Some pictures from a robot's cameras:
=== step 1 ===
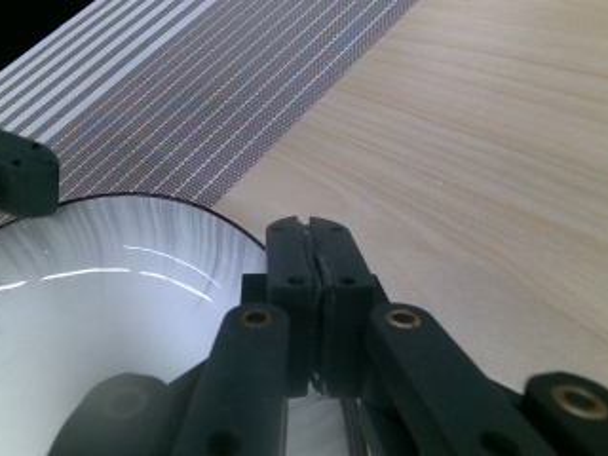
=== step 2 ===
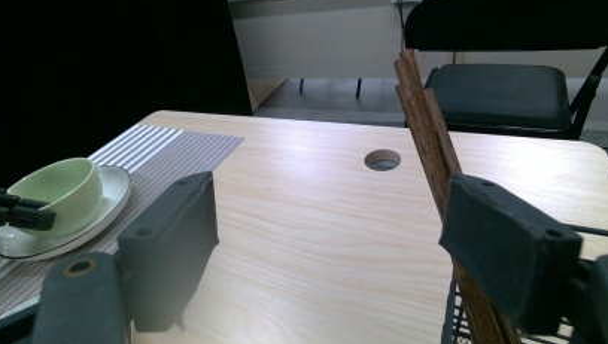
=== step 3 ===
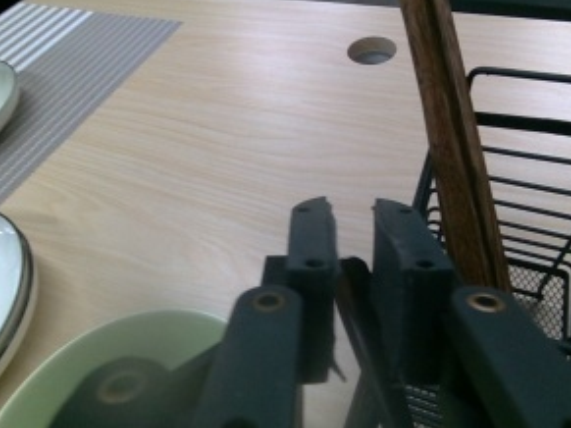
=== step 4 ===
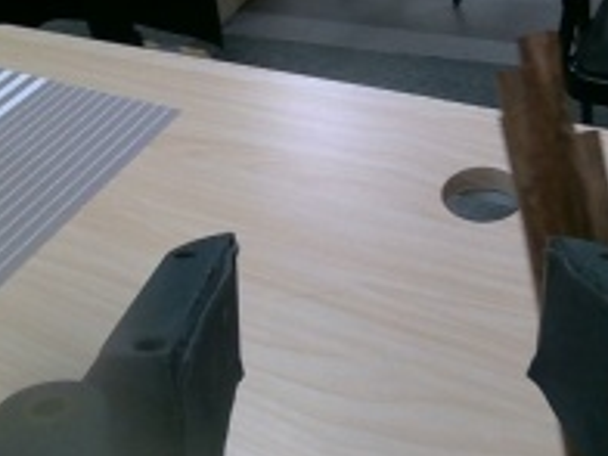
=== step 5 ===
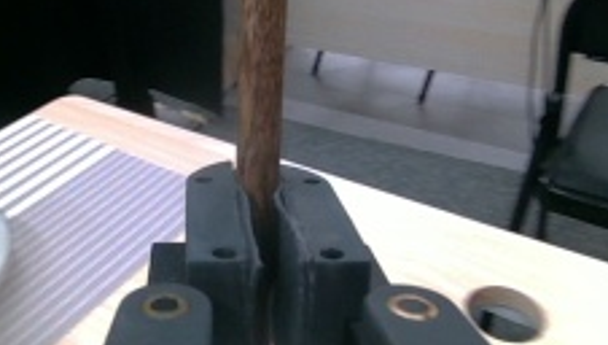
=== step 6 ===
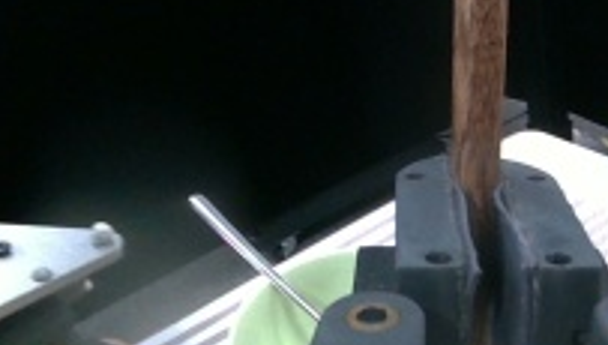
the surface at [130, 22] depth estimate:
1246 mm
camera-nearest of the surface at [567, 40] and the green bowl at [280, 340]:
The green bowl at [280, 340]
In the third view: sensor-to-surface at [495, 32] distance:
406 mm
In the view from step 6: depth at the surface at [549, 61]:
1591 mm
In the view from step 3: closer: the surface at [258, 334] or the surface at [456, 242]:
The surface at [258, 334]
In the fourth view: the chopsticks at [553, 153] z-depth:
115 mm
